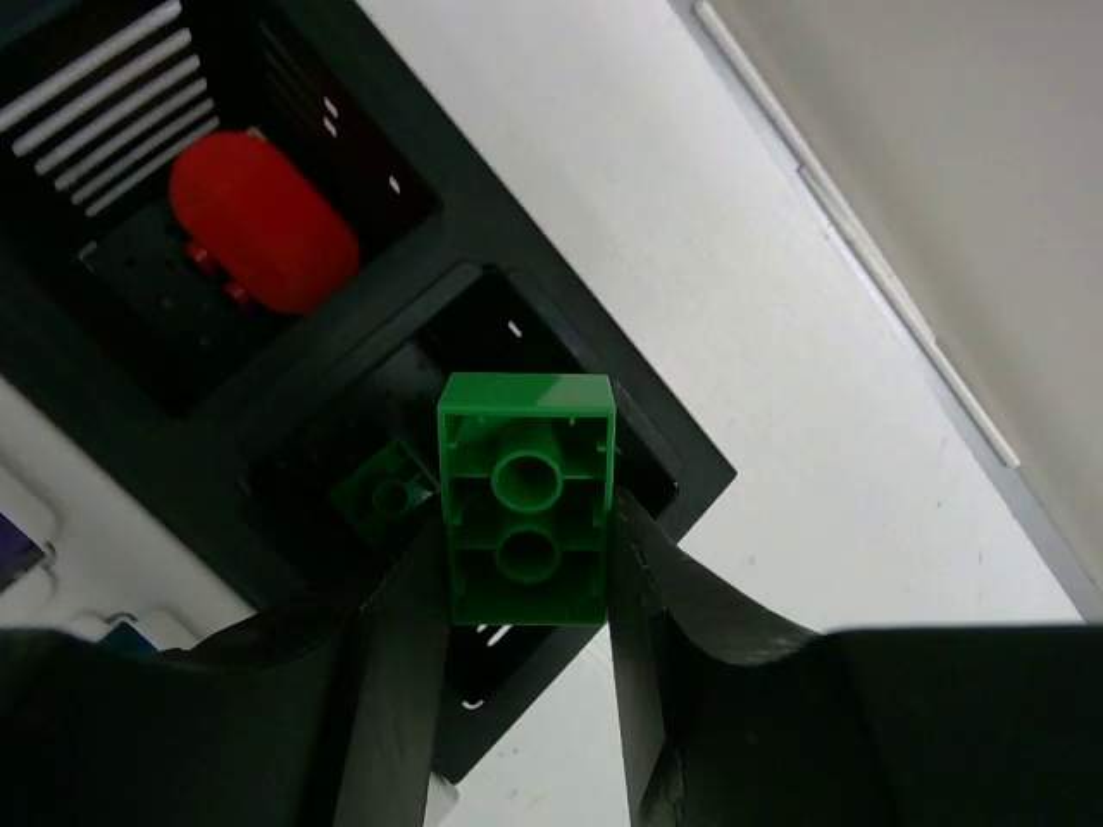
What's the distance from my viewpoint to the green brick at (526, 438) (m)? 0.130 m
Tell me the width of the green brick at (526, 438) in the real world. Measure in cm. 3.3 cm
